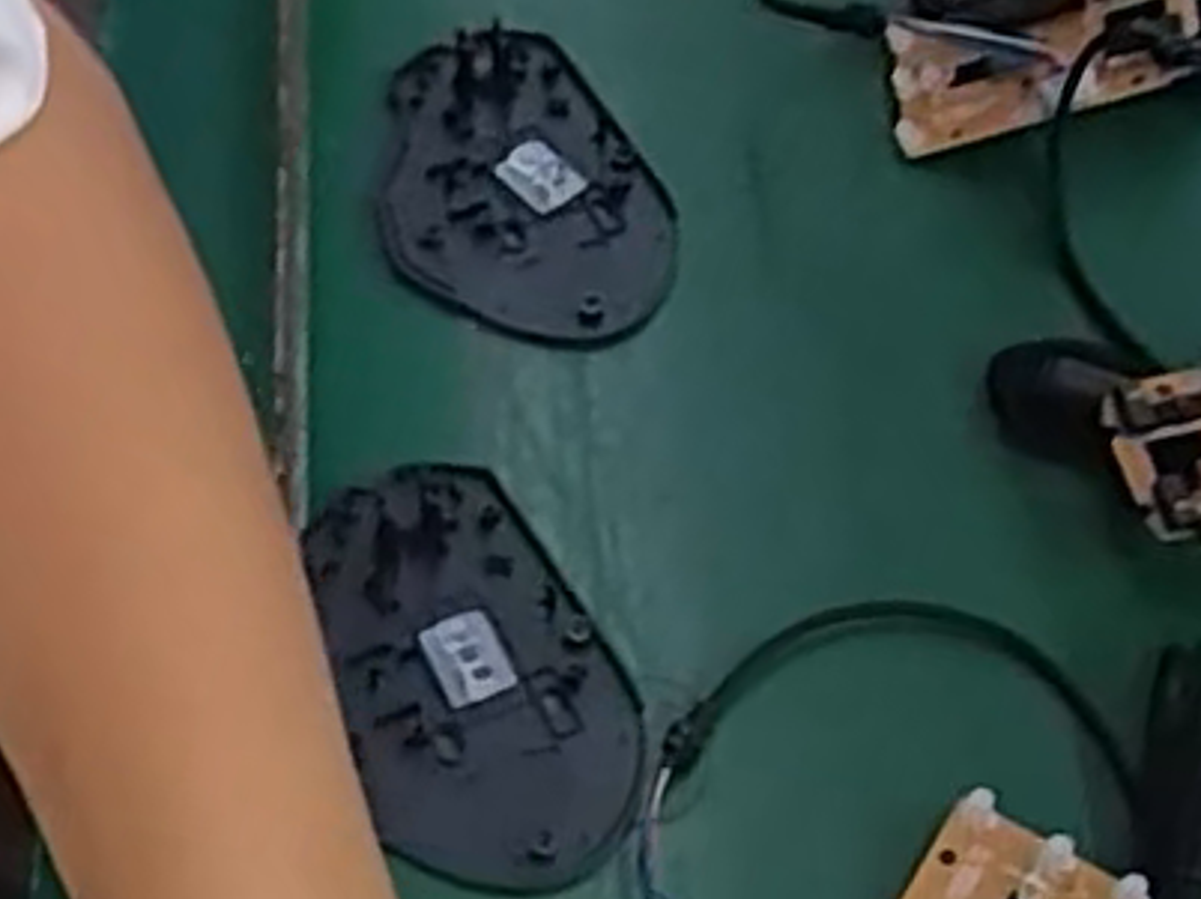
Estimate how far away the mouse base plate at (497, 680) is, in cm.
41.4
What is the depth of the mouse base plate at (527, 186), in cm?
48.5
